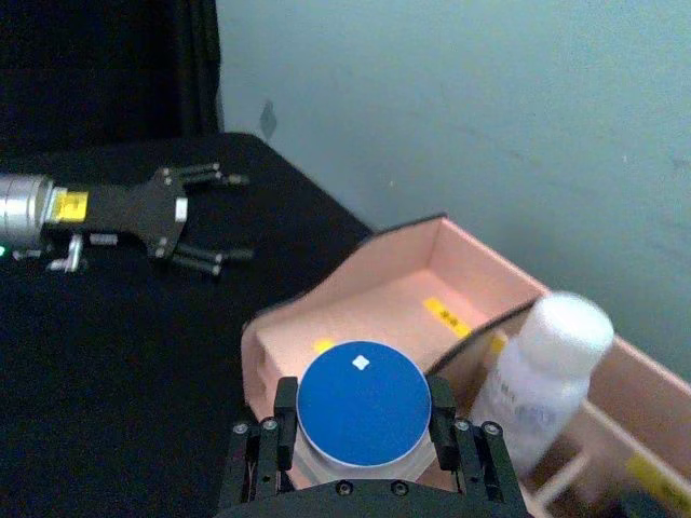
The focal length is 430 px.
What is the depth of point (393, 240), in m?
0.34
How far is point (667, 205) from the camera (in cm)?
30.3
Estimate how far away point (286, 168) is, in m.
0.72
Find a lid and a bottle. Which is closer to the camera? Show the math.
Lid: pixel (363, 394), depth ≈ 15.0 cm
Bottle: pixel (533, 391), depth ≈ 20.2 cm
Comparison: 15.0 < 20.2
Closer: lid
